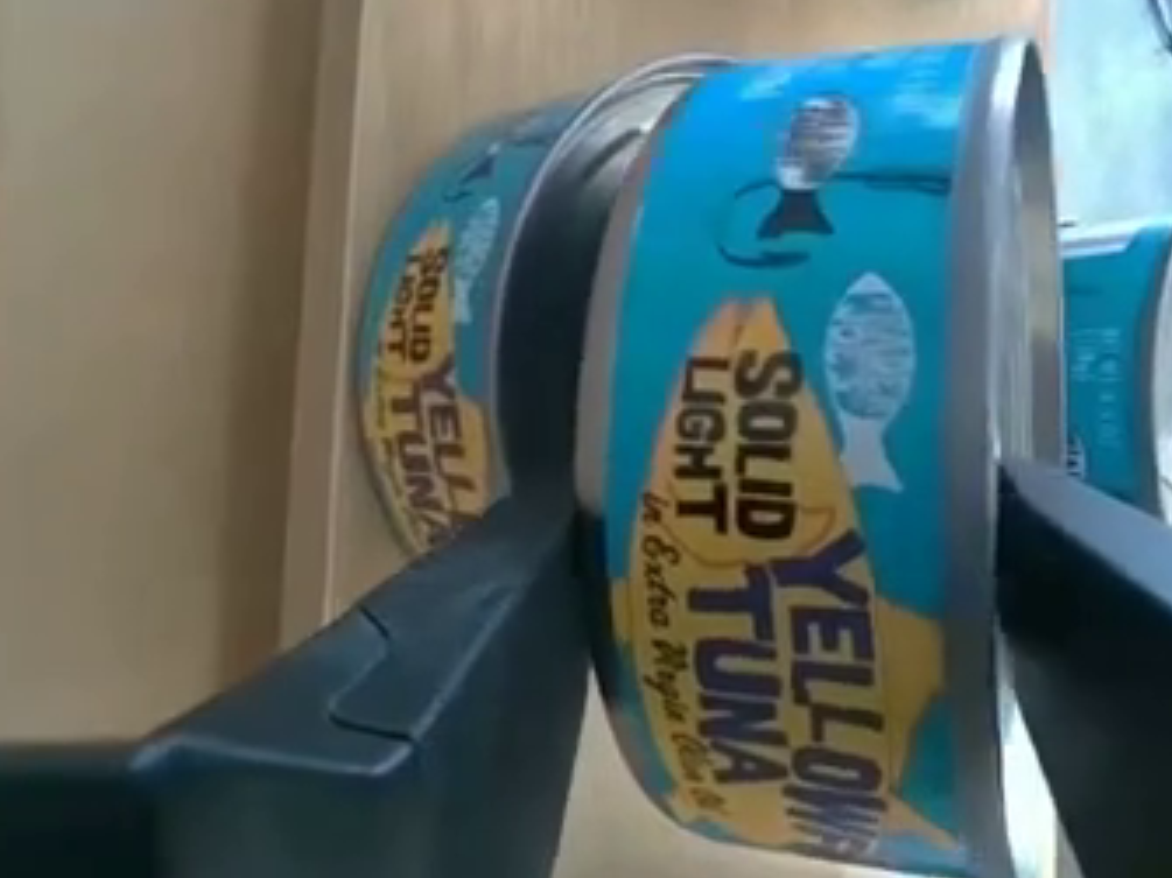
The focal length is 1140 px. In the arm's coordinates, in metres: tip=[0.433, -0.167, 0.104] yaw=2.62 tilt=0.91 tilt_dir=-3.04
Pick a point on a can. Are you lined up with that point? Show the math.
Can: pixel (823, 327)
Where the gripper would land if it went straight down: (279, 483)
Offset right in the image: about -0.019 m (measured parallel to the ground, though from here the point appears right of the landing spot)
Offset up in the image: about 0.015 m
Image right, in the arm's axes = (cos(yaw), sin(yaw)) = (cos(2.62), sin(2.62)) = (-0.867, 0.498)
Image up, in the arm's axes = (-sin(yaw), cos(yaw)) = (-0.498, -0.867)
Move = offset right * image right + offset up * image up = -0.019 * (-0.867, 0.498) + 0.015 * (-0.498, -0.867) = (0.009, -0.022) m
New position = tip + move = (0.433, -0.167) + (0.009, -0.022) = (0.442, -0.189) m
Distance to move = sqrt(0.009^2 + (-0.022)^2) = 0.024 m
Lined up (within 0.02 m)? 0.024 >= 0.02, so no
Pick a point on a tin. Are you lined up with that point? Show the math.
Tin: pixel (481, 274)
Where the gripper would land if it went straight down: (279, 483)
Offset right in the image: about -0.011 m (measured parallel to the ground, though from here the point appears right of the landing spot)
Offset up in the image: about 0.026 m
Image right, in the arm's axes = (cos(yaw), sin(yaw)) = (cos(2.62), sin(2.62)) = (-0.867, 0.498)
Image up, in the arm's axes = (-sin(yaw), cos(yaw)) = (-0.498, -0.867)
Move = offset right * image right + offset up * image up = -0.011 * (-0.867, 0.498) + 0.026 * (-0.498, -0.867) = (-0.003, -0.028) m
New position = tip + move = (0.433, -0.167) + (-0.003, -0.028) = (0.430, -0.195) m
Distance to move = sqrt((-0.003)^2 + (-0.028)^2) = 0.028 m
Lined up (within 0.02 m)? 0.028 >= 0.02, so no
